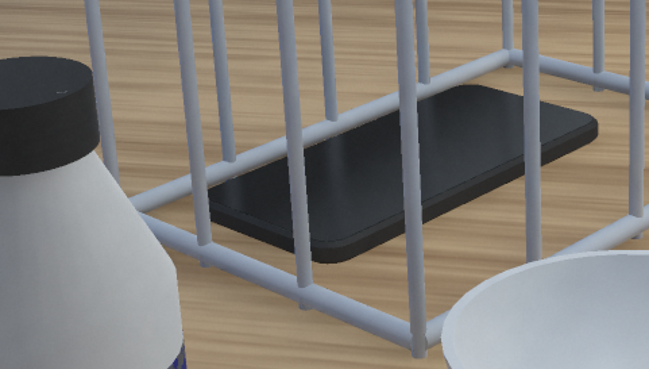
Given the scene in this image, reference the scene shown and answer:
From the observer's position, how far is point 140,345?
32.4 cm

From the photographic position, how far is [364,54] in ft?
2.508

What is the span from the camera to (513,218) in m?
0.591

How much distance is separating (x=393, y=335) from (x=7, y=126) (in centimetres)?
21.9

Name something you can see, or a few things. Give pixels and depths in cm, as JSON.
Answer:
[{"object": "phone", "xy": [370, 177], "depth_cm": 61.2}, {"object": "bottle", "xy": [43, 300], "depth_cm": 31.4}, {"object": "bowl", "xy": [637, 366], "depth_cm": 47.5}]

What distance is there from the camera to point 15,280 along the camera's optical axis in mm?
314

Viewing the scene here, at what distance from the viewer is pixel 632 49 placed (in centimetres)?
54.4

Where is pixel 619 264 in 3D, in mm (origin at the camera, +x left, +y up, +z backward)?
(-84, -23, -480)

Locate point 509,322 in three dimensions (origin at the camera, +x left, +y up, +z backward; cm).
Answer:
(-5.1, -3.8, -47.1)

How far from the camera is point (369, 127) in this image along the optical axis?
65.7 cm

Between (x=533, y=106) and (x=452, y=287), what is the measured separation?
69 mm

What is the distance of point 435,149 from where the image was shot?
63.3cm

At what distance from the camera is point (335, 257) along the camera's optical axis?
0.564 m
